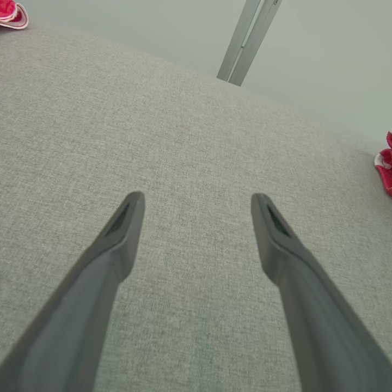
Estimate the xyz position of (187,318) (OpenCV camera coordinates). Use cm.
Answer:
(-0.5, 7.1, 15.4)

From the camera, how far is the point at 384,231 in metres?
0.261

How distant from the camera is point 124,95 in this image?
10.71 inches

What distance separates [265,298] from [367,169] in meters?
0.266

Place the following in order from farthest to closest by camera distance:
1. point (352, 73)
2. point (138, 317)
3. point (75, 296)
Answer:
point (352, 73), point (138, 317), point (75, 296)

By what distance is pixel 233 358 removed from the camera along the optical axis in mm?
150

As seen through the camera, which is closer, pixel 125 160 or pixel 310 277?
pixel 310 277

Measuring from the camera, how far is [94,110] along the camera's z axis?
0.239m

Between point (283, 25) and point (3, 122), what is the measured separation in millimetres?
686

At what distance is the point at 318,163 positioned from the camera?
308 mm

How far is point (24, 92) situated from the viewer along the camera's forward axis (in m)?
0.227

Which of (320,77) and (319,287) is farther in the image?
(320,77)

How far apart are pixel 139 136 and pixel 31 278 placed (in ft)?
0.464

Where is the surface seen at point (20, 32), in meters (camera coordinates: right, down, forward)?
(-0.218, -0.204, 0.310)

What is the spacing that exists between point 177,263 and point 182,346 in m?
0.047

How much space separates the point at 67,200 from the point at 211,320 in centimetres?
11.8

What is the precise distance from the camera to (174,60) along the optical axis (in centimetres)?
71.0

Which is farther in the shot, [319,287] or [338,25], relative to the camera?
[338,25]

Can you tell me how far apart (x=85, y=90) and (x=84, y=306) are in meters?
0.249

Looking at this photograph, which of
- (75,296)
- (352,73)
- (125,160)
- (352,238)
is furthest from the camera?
(352,73)

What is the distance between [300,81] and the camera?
0.737m

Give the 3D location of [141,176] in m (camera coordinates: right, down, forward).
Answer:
(-0.042, -0.016, 0.205)

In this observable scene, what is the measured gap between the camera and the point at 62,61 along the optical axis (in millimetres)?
284
